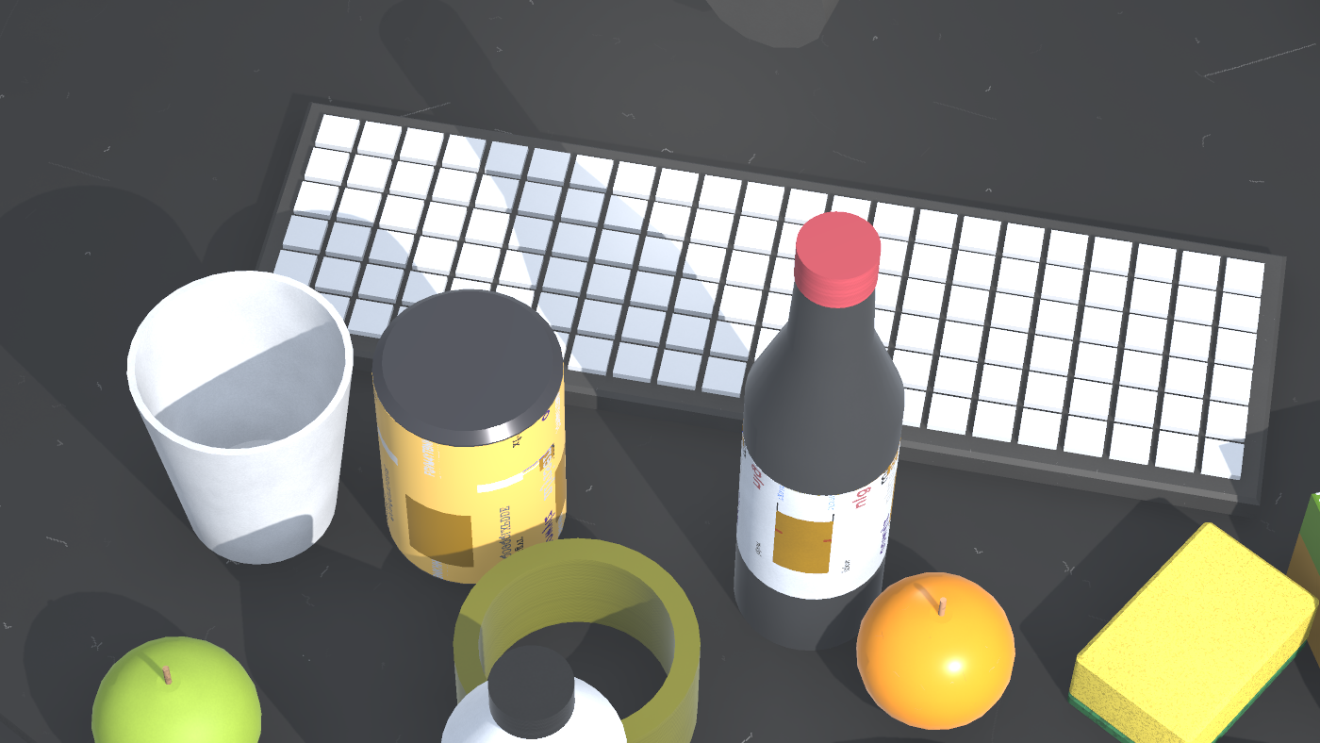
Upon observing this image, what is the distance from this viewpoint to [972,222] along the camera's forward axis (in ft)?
4.834

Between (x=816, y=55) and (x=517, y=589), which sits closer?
(x=517, y=589)

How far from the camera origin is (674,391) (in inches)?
56.08

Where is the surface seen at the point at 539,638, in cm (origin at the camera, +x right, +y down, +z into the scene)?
(-4.8, 10.8, 137.2)

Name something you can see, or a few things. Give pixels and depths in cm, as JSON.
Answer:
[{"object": "bottle", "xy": [819, 449], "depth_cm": 125.4}, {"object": "keyboard", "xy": [713, 284], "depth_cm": 145.3}]

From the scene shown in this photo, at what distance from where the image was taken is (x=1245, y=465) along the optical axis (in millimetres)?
1407

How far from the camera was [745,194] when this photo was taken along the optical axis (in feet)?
4.870

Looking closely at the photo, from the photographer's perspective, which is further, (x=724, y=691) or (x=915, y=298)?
(x=915, y=298)

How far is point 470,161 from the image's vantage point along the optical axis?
58.63 inches

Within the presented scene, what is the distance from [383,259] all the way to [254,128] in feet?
0.350

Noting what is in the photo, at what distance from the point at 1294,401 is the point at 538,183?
338 mm

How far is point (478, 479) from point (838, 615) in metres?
0.155

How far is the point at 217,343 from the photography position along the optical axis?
1372mm

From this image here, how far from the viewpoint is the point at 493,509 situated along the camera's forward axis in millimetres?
1337

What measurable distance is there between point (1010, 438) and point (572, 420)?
0.601ft

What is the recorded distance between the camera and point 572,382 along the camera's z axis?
56.17 inches

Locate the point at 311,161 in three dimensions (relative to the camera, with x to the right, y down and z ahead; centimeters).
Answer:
(-15.2, -9.2, 148.8)
